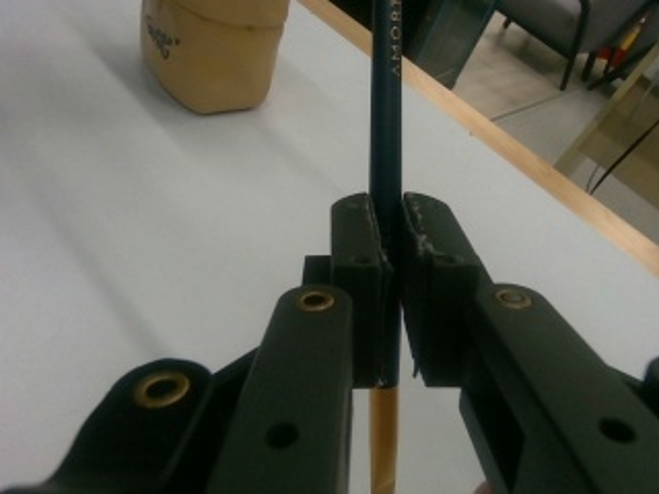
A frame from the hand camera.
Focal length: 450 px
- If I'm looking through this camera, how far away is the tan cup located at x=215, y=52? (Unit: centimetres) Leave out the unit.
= 24.4
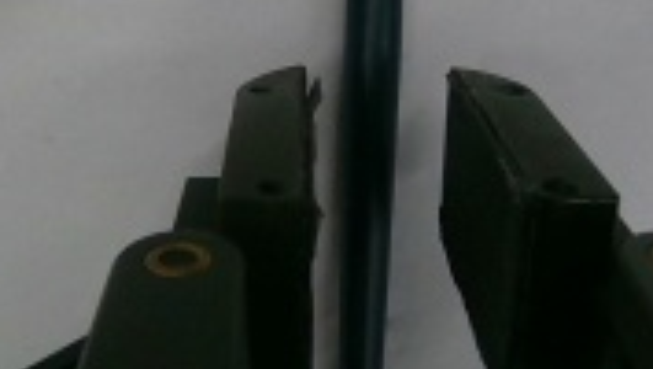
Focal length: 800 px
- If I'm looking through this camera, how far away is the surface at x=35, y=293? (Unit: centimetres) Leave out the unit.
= 12.1
